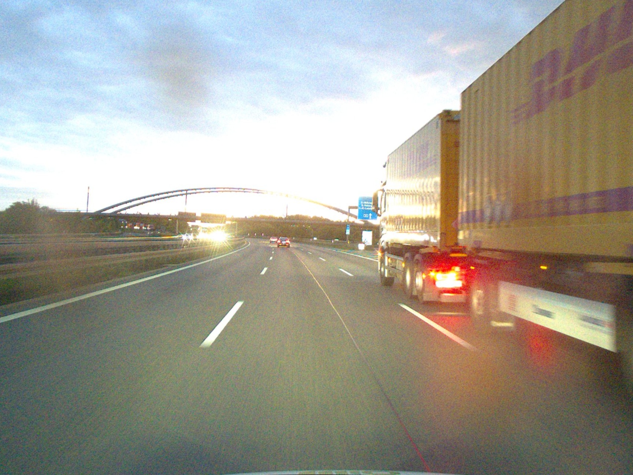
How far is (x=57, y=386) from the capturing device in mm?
6476

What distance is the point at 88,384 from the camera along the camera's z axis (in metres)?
6.62

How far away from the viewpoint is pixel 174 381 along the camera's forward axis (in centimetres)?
674

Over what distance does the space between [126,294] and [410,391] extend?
38.0 feet

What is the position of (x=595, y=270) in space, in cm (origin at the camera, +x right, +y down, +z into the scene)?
(328, 37, 752)

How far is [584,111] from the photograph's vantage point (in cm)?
649

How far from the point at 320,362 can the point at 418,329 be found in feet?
10.9

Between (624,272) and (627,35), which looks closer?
(627,35)

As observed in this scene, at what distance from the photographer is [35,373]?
7.09 meters

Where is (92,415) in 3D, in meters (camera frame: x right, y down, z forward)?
(-1.92, 1.45, 5.47)

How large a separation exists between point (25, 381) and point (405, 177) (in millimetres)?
11893

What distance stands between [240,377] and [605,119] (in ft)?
14.7

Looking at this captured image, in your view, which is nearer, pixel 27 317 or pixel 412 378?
pixel 412 378

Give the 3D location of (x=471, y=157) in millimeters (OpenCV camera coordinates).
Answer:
(2861, -1396, 11764)

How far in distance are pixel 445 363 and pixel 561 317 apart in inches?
58.2

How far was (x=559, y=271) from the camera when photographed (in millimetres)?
8696

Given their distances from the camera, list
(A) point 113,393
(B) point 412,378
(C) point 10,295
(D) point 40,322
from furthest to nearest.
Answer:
1. (C) point 10,295
2. (D) point 40,322
3. (B) point 412,378
4. (A) point 113,393

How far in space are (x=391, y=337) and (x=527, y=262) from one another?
239cm

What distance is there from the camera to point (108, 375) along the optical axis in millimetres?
6992

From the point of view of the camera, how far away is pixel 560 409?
19.0 ft

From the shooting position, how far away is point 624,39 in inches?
224

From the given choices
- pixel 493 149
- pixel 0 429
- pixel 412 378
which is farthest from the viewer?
pixel 493 149

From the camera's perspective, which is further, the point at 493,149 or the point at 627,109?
the point at 493,149
